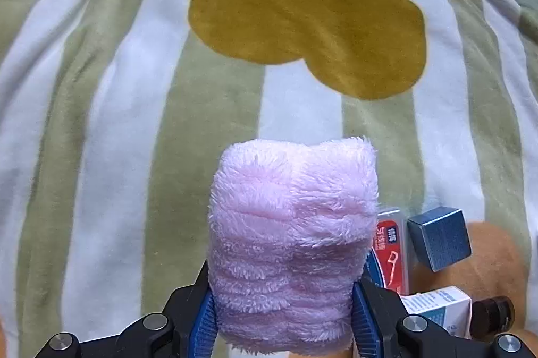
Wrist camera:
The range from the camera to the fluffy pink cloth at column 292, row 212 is 9.2 centimetres.
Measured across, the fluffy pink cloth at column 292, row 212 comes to 4.8 centimetres.
